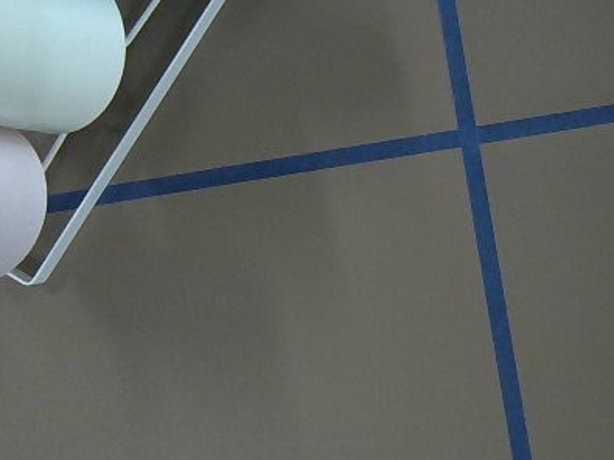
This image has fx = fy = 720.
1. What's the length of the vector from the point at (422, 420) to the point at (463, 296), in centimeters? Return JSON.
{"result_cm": 7.1}
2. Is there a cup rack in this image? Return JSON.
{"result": true}
